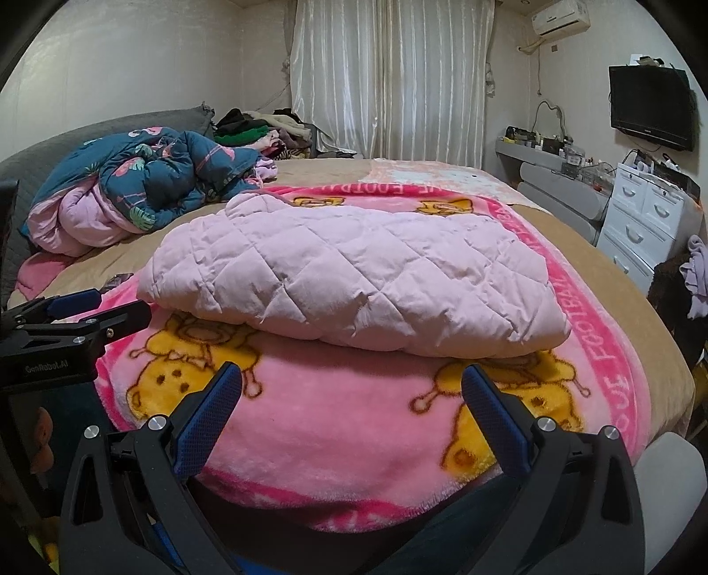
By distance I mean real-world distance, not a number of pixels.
* **measured distance pixel [452, 410] to pixel [295, 216]:** 33.0 centimetres.
* **pixel [295, 216] depth value:** 38.7 centimetres.
* **pixel [446, 101] depth from viewpoint:** 226.4 centimetres.
